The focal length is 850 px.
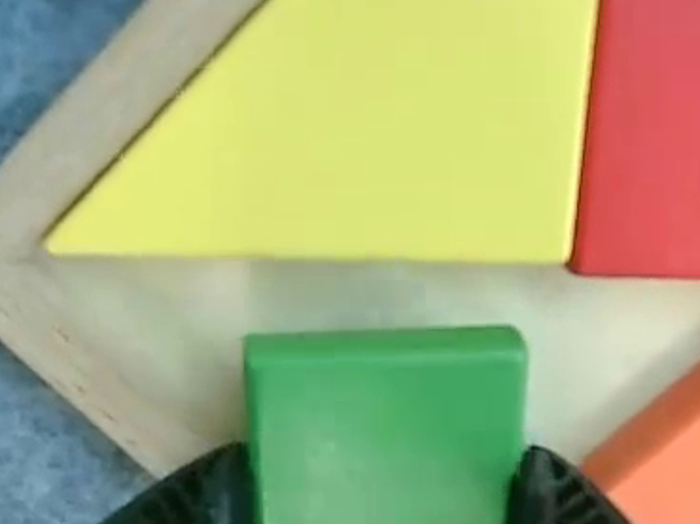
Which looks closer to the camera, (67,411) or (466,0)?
(466,0)

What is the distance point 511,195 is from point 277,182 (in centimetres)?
2.9

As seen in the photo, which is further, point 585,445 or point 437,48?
point 585,445

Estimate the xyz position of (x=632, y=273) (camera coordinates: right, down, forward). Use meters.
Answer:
(0.036, 0.002, 0.110)

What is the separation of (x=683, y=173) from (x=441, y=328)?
1.38 inches

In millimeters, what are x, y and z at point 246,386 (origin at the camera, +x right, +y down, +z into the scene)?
(-13, 16, 107)

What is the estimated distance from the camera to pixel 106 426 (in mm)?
118

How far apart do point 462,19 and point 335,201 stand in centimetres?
2.6

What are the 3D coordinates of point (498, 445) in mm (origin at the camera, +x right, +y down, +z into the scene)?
(19, 23, 108)

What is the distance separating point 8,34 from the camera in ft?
0.359

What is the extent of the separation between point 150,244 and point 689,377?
0.076 meters

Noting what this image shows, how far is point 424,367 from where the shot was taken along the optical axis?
105 millimetres

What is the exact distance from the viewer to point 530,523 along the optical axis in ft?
0.344

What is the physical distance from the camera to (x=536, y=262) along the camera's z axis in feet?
0.359

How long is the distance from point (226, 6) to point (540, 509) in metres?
0.071

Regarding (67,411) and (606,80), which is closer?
(606,80)

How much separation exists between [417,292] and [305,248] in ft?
0.061

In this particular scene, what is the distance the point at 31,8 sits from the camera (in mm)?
109

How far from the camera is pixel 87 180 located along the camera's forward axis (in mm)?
107

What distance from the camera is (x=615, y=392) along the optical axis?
4.80 inches

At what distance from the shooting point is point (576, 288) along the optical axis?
0.386 ft
